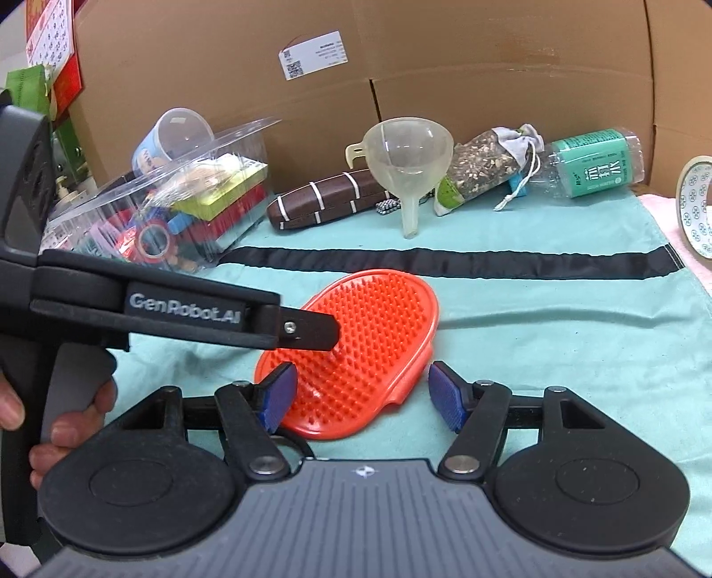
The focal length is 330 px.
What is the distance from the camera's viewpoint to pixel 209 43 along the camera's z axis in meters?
0.313

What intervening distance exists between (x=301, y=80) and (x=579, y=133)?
32.6 centimetres

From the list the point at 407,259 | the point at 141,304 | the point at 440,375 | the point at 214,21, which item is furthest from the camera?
the point at 214,21

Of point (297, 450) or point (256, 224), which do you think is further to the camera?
point (256, 224)

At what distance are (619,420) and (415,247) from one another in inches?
8.00

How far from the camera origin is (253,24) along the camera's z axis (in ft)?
0.949

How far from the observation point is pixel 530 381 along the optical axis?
0.149m

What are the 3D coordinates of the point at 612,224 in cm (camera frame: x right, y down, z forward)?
(22.7, -5.9, 23.8)

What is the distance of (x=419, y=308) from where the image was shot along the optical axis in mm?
159

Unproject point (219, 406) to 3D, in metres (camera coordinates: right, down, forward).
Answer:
(-0.039, 0.032, 0.079)

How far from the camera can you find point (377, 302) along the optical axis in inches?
6.71

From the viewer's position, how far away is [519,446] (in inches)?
4.40

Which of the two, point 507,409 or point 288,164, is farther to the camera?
point 288,164

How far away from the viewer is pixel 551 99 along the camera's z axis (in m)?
0.273

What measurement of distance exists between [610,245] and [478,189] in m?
0.137

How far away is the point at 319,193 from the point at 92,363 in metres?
0.273

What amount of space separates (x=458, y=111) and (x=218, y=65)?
0.311 m

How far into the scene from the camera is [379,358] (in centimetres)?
14.7

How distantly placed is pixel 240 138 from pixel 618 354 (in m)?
0.381

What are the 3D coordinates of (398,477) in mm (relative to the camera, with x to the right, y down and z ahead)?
(7, 35, 55)

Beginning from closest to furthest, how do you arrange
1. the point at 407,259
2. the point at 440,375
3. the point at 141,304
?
the point at 141,304 < the point at 440,375 < the point at 407,259

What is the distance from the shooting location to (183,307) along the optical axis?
8.4 centimetres

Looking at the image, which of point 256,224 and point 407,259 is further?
point 256,224
